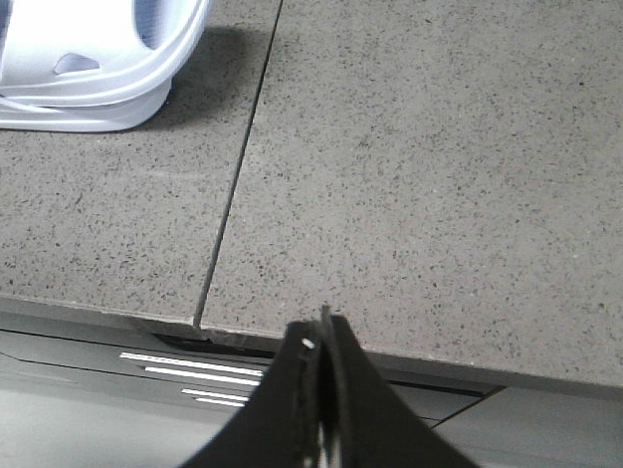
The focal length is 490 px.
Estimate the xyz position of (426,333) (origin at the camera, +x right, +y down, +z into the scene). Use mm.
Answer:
(66, 57, 283)

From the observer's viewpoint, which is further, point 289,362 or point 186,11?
point 186,11

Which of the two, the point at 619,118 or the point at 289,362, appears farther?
the point at 619,118

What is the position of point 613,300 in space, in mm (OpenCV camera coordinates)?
(175, 38, 288)

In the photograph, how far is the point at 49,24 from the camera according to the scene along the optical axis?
0.966 ft

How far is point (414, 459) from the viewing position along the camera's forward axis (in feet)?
0.208

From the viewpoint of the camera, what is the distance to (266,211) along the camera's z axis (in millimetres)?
323

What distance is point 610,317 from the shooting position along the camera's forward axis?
0.930ft

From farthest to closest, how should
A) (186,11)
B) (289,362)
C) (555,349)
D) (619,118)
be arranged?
(619,118), (186,11), (555,349), (289,362)

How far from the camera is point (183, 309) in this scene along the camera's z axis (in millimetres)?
296

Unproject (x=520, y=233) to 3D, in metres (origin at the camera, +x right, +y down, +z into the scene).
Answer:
(0.131, 0.000, 0.309)

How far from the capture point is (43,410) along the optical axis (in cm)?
107.6

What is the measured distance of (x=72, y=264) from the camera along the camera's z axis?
1.021 feet

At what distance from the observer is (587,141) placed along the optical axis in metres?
0.337

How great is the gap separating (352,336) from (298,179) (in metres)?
0.237

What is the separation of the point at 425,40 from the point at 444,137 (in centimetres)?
9.5

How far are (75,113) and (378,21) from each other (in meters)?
0.243

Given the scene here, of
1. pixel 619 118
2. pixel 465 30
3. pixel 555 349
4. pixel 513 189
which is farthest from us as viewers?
pixel 465 30

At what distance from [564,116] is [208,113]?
25.5 cm

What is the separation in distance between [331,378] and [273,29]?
0.366 metres

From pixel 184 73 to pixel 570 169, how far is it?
288mm

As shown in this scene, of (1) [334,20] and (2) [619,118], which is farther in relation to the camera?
(1) [334,20]

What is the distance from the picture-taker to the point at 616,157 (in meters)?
0.331
